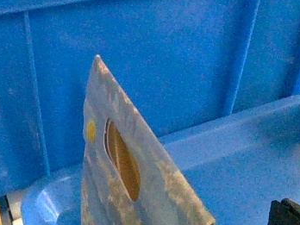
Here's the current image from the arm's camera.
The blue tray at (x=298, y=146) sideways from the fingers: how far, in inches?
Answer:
right: 7.7
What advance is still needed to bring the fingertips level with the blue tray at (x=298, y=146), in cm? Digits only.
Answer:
22.3
